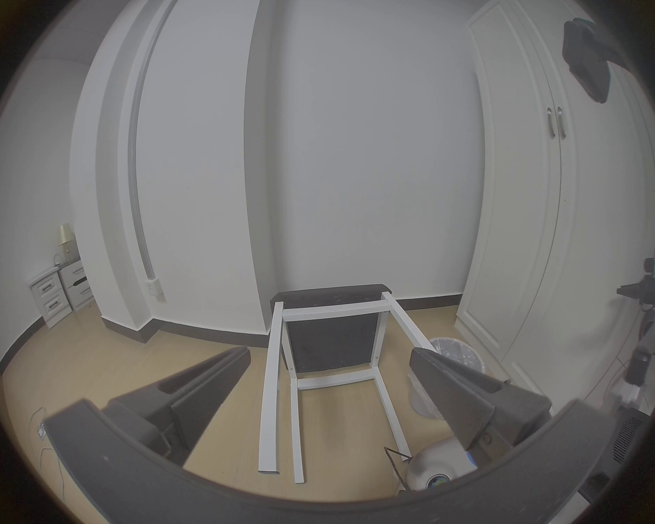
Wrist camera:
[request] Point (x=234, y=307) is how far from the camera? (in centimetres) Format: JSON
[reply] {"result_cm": 75.3}
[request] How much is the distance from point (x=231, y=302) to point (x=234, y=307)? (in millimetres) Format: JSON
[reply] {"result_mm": 31}
